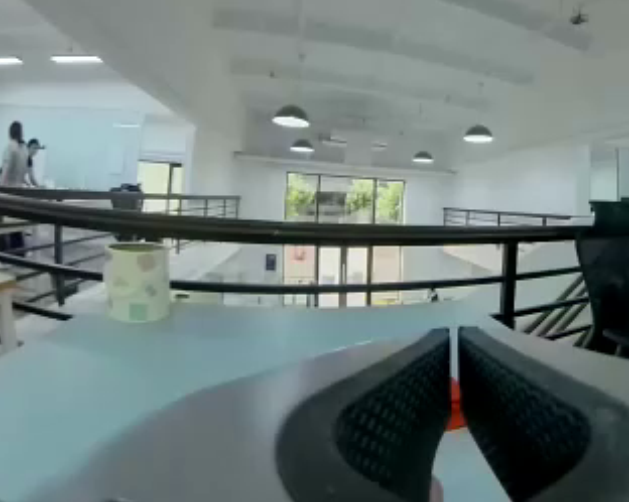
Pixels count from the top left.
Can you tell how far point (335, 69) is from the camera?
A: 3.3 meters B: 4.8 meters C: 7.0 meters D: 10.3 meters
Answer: B
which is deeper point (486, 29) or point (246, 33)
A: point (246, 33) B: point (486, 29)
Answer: A
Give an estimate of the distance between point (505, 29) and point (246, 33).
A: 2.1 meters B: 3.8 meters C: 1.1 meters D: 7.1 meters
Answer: B
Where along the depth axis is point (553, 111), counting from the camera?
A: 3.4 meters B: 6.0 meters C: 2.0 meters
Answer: A
